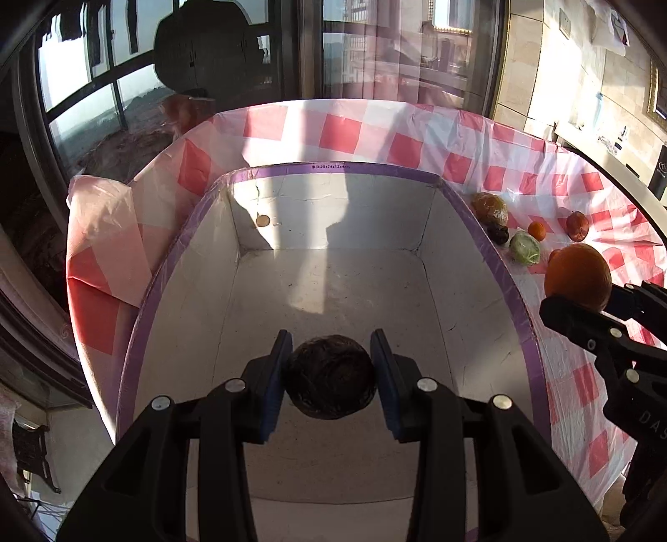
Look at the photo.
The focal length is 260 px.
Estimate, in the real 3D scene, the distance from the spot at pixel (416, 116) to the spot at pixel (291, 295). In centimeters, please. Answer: 33.0cm.
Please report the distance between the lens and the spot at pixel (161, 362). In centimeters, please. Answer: 14.4cm.
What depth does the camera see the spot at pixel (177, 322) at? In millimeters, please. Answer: 171mm.
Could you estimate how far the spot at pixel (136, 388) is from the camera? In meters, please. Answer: 0.112m.
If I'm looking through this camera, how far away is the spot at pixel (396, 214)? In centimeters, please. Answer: 26.5cm.
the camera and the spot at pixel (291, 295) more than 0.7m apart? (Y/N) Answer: N.
